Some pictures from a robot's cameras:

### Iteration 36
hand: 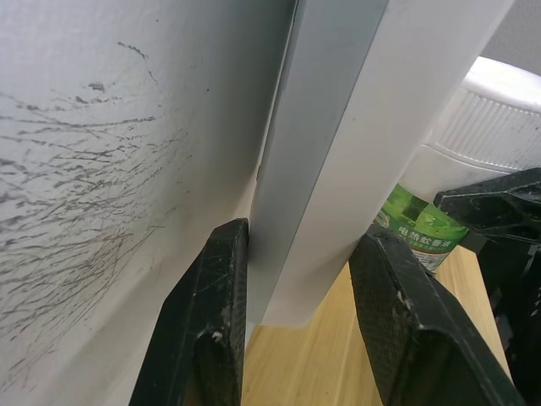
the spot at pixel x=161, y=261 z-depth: 0.106 meters
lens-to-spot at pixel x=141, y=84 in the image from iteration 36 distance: 0.065 meters

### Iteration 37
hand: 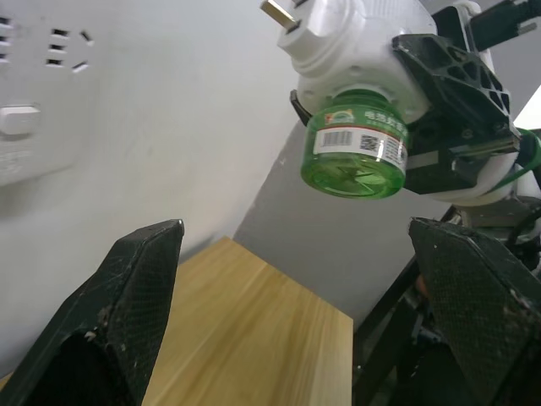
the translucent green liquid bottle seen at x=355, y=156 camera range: 0.117 meters

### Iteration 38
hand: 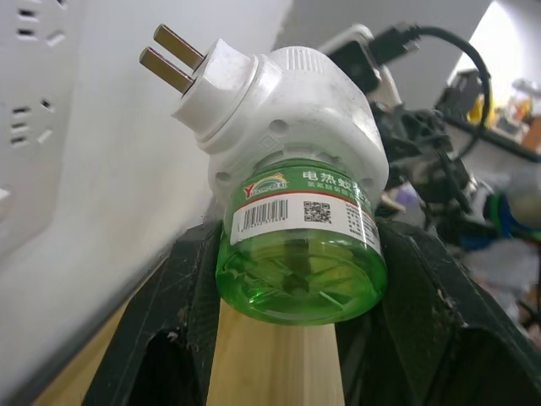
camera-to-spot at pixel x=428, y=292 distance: 0.064 meters
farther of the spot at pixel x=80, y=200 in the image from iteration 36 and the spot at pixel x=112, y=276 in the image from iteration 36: The spot at pixel x=112, y=276 in the image from iteration 36
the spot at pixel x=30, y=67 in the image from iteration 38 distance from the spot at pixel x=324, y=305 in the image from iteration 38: 0.134 meters
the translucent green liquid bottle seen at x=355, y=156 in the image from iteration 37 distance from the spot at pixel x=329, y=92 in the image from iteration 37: 0.035 meters
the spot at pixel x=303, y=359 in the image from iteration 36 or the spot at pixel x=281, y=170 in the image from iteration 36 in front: The spot at pixel x=281, y=170 in the image from iteration 36
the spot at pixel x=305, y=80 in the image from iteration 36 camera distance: 0.062 meters
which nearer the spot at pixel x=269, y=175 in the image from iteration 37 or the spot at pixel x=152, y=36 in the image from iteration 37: The spot at pixel x=152, y=36 in the image from iteration 37
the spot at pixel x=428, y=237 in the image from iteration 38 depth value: 0.077 meters
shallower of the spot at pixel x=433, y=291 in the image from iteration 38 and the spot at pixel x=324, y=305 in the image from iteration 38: The spot at pixel x=433, y=291 in the image from iteration 38
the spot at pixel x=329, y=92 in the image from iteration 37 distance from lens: 0.136 meters
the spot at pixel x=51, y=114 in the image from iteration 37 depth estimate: 0.155 meters
